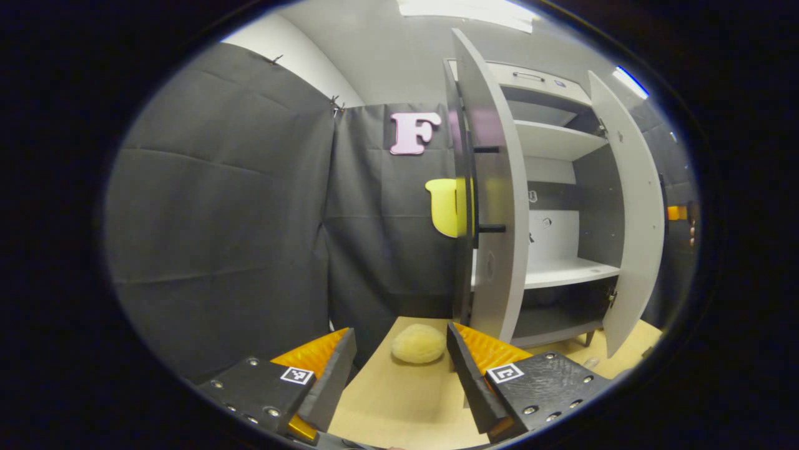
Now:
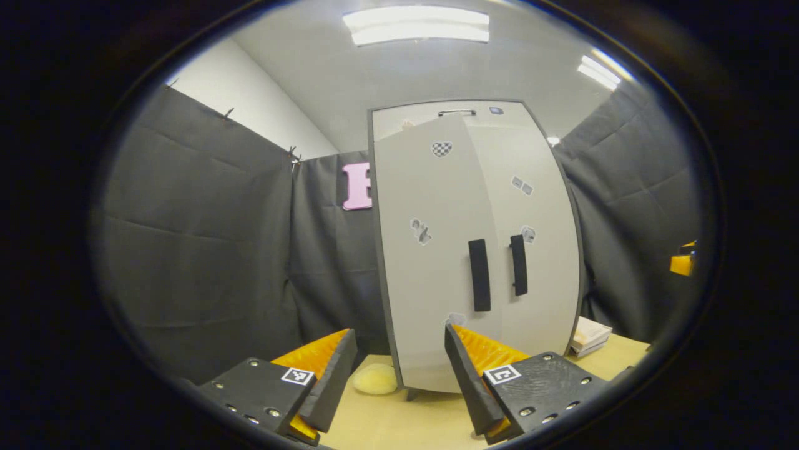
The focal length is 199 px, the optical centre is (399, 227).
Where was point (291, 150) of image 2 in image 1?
[333, 98]
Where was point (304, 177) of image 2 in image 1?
[348, 122]
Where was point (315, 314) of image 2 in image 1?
[347, 264]
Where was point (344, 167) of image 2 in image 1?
[393, 115]
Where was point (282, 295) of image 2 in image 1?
[313, 241]
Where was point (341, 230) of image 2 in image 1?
[387, 173]
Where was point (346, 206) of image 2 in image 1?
[393, 150]
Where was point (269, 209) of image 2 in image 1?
[309, 148]
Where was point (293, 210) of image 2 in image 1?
[333, 153]
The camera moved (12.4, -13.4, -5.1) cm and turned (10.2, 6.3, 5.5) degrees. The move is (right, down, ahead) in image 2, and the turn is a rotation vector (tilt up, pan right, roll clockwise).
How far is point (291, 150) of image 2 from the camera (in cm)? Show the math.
Match in image 1: (333, 98)
Lens distortion: too large to triangulate
Depth by eye ~ 121.9 cm
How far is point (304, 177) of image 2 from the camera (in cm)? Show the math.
Match in image 1: (348, 122)
Lens distortion: too large to triangulate
Depth by eye ~ 118.2 cm
